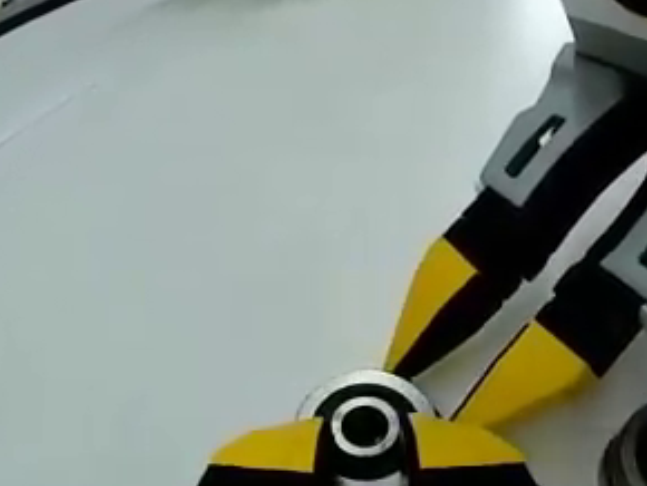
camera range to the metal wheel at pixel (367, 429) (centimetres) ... 13.2
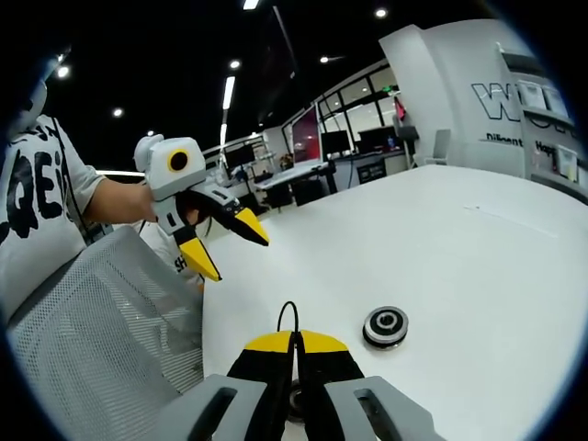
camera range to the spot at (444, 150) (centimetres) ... 149.0
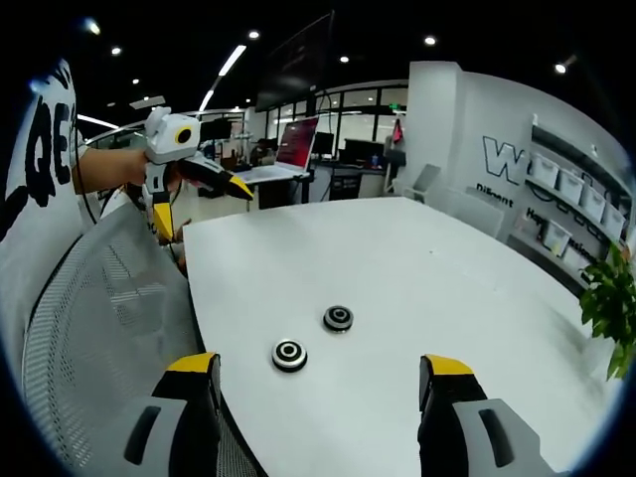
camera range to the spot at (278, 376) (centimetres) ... 21.7
